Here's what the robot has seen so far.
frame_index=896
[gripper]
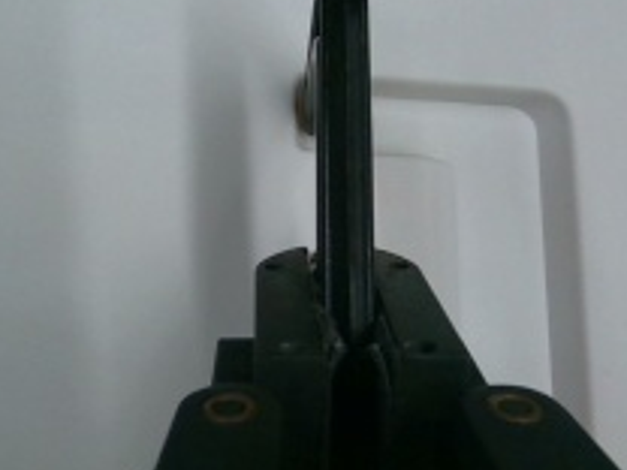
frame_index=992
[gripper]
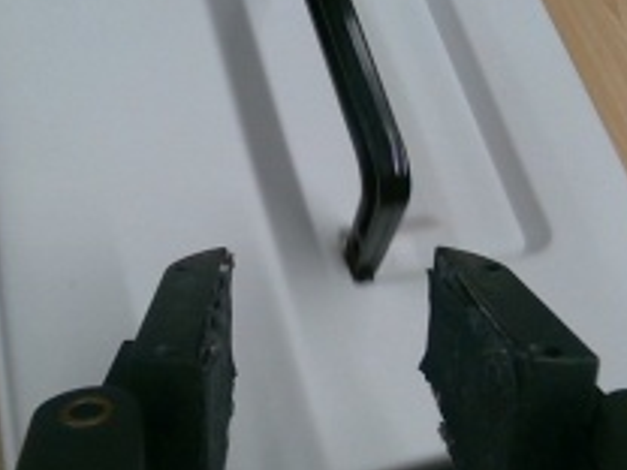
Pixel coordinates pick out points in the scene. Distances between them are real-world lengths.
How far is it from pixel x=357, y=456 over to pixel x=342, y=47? 0.094m
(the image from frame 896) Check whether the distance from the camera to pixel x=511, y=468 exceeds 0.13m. no
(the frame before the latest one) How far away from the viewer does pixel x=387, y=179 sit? 0.178m
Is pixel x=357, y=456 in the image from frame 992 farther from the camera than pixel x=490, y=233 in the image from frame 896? no
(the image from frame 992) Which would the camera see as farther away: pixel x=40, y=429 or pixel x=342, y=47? pixel x=342, y=47
